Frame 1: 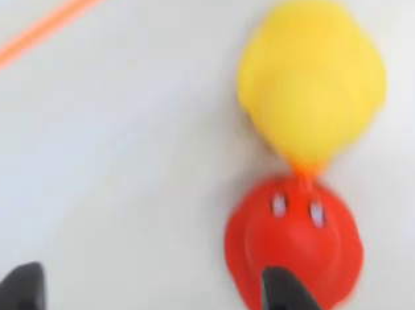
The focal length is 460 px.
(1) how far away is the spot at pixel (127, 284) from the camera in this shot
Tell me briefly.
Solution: 17.5 centimetres from the camera.
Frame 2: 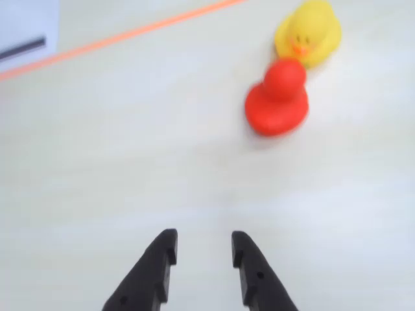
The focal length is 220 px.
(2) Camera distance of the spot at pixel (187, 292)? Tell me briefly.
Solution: Its depth is about 19.8 centimetres.
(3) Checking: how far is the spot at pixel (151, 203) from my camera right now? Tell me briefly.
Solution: It's roughly 22.4 centimetres from the lens.
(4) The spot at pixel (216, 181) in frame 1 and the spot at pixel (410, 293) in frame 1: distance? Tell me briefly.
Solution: Somewhere around 8.0 centimetres.
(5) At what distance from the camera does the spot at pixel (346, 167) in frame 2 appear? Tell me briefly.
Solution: I'd estimate 18.6 centimetres.
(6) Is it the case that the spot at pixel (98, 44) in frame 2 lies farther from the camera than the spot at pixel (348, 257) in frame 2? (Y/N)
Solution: Y
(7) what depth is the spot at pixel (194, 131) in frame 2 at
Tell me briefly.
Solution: I'd estimate 21.3 centimetres.
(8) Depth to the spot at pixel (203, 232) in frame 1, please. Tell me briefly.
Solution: Its depth is about 16.9 centimetres.
